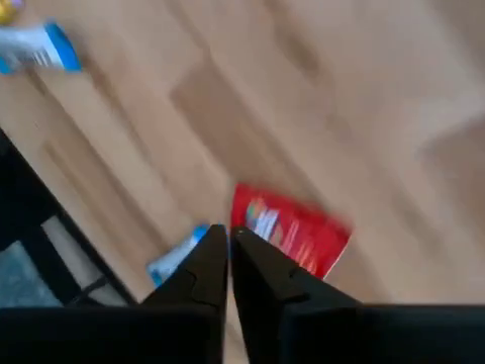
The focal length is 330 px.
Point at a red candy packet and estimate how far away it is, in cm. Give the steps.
Pixel: (296, 226)
Opposite edges: (234, 194), (338, 255)
Apparent size = sqrt((338 - 234)^2 + (255 - 194)^2) = 121 px
True size: about 7.3 cm
Distance = focal length * true size / apparent size = 330 * 7.3 / 121 = 19.9 cm
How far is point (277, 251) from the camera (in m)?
0.084
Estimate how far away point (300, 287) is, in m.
0.065
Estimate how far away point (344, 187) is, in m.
0.180
